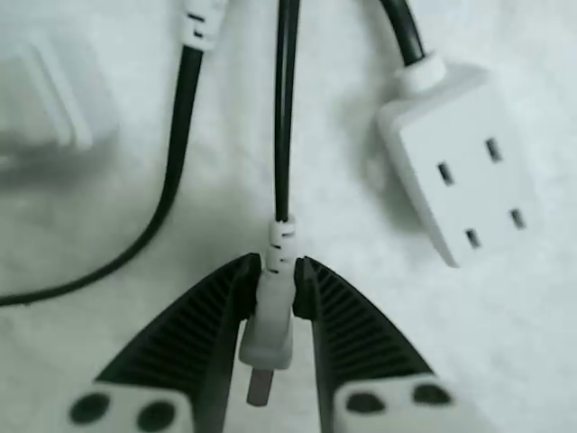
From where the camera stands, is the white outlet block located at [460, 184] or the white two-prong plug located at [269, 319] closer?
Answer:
The white outlet block
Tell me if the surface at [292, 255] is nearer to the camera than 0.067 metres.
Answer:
Nope
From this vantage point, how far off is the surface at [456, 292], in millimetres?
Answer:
146 millimetres
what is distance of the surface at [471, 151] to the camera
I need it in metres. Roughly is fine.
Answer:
0.10 metres
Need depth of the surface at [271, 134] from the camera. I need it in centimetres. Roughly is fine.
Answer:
12 centimetres
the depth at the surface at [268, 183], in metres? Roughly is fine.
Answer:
0.12 metres
